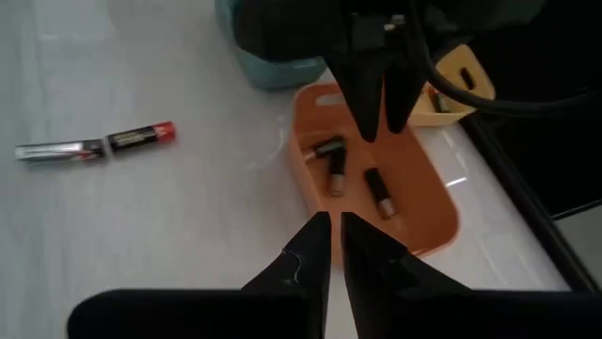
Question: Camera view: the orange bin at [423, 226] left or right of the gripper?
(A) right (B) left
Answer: (A) right

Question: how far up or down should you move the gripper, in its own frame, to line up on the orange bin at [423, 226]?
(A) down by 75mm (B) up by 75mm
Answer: (A) down by 75mm

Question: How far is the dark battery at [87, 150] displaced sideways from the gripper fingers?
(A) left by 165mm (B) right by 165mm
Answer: (A) left by 165mm

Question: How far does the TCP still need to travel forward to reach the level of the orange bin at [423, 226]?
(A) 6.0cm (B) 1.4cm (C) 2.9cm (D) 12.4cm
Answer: (D) 12.4cm

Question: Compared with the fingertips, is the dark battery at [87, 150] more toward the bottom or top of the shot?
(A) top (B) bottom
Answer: (A) top

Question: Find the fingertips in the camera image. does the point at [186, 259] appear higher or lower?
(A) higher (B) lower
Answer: (B) lower

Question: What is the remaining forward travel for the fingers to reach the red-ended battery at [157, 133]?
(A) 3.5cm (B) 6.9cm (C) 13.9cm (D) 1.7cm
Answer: (C) 13.9cm

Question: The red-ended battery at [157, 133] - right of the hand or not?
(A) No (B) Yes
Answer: (A) No

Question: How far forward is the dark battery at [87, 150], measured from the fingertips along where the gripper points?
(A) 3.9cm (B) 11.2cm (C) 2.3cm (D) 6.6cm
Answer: (B) 11.2cm

